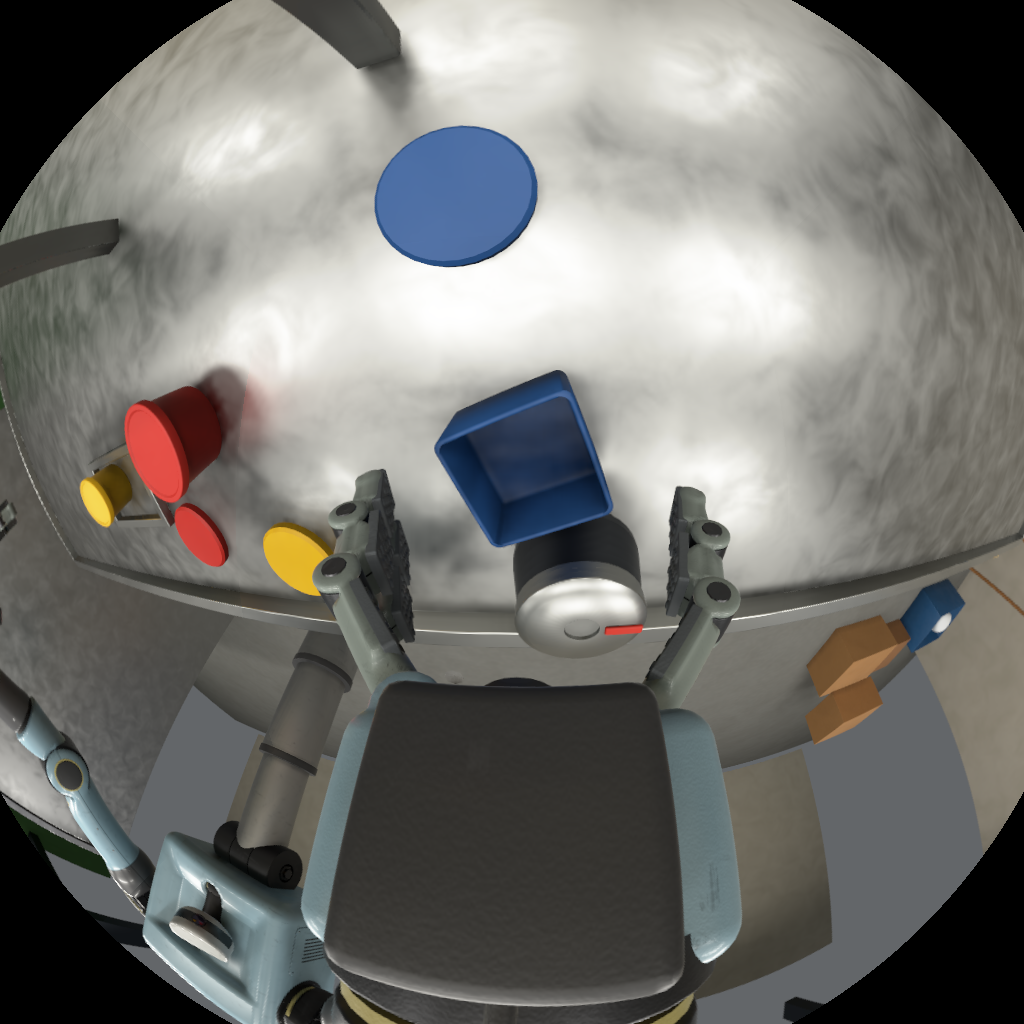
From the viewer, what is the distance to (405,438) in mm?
226

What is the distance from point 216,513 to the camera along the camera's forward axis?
283 mm

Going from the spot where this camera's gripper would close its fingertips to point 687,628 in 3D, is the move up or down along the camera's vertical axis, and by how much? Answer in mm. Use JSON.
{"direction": "down", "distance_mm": 32}

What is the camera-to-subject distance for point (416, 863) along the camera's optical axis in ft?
0.06

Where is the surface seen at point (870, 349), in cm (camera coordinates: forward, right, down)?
(14.4, 27.1, -12.3)

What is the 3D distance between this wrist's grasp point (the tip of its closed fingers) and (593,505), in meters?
0.06

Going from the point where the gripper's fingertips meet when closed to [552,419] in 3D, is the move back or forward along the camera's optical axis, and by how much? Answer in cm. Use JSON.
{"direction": "forward", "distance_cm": 6.1}

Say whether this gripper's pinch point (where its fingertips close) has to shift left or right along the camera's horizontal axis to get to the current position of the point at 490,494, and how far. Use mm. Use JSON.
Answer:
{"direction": "left", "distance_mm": 23}

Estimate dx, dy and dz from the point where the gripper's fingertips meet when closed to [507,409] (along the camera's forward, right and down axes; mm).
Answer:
(17, -11, -47)

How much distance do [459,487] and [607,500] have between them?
80 mm

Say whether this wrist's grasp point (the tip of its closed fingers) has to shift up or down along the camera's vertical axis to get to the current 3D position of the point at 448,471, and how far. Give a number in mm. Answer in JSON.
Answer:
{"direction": "up", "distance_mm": 19}

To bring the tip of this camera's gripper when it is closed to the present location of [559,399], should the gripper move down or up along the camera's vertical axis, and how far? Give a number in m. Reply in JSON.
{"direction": "up", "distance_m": 0.065}

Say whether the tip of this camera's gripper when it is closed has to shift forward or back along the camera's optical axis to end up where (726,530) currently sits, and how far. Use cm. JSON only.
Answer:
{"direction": "back", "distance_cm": 3.8}

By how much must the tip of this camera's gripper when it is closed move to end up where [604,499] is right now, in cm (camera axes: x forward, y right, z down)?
(5.1, 4.4, -0.5)

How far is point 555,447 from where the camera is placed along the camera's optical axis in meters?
0.22

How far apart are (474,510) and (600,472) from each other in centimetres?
7.2

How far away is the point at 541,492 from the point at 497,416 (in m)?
0.08

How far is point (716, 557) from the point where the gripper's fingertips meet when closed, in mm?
75

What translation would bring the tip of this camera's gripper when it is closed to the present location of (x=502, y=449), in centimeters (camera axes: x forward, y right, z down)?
(7.5, -1.5, -3.8)

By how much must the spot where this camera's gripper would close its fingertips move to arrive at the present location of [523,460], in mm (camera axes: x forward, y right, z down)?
(79, -2, -31)
